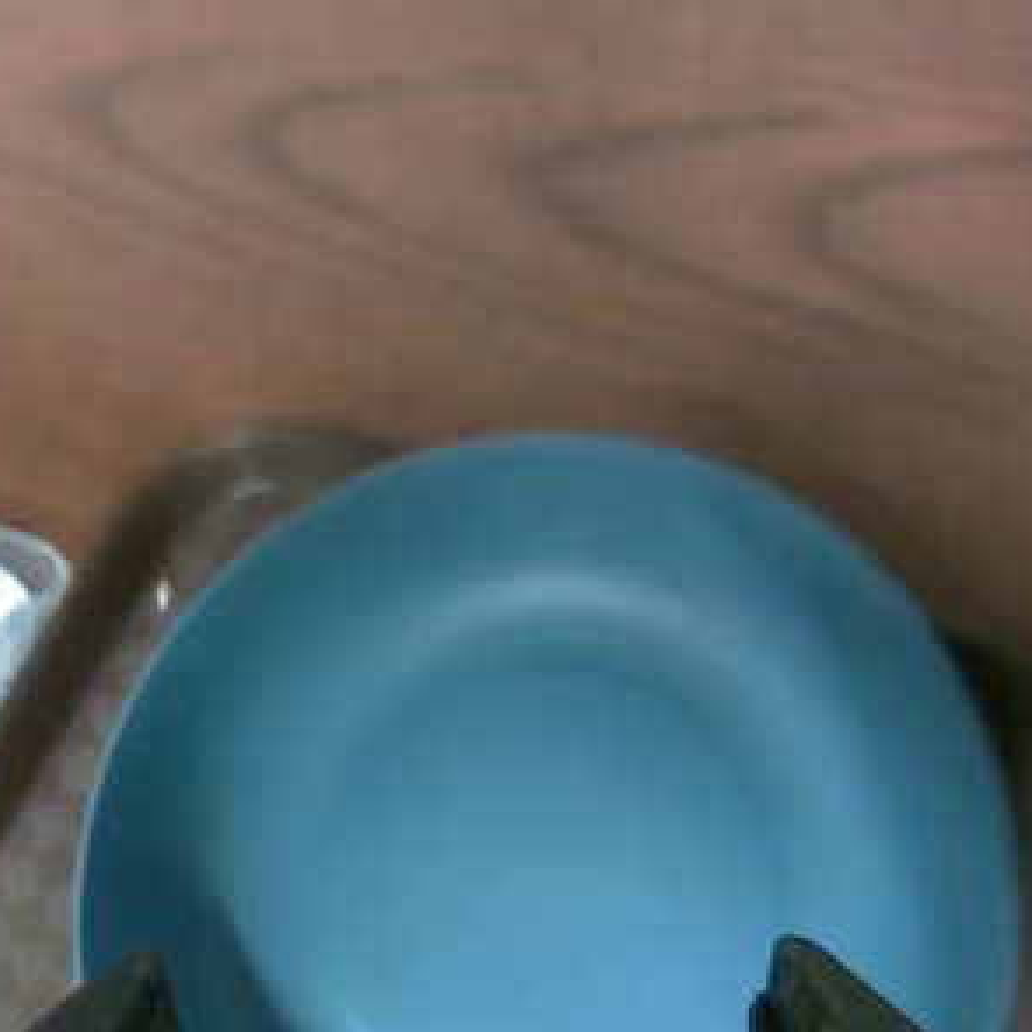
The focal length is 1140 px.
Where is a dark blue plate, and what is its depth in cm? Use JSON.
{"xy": [554, 739], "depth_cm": 29.5}
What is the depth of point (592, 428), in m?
0.333
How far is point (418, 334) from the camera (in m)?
0.363
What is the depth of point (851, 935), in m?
0.251
